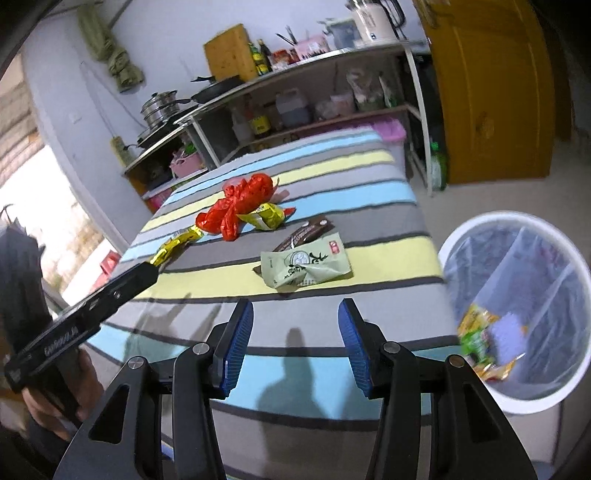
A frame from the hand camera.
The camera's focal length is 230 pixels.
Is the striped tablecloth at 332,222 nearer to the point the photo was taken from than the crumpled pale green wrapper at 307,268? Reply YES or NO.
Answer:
NO.
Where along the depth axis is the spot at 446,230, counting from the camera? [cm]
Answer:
78.0 cm.
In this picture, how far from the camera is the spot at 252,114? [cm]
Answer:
109.9 cm or so.
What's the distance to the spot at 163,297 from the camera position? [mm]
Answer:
The camera is 260 mm from the spot at 163,297.
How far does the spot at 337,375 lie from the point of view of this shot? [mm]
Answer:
Looks like 130 mm.
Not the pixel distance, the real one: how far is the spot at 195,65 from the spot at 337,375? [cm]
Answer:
That's roughly 170.0 cm.
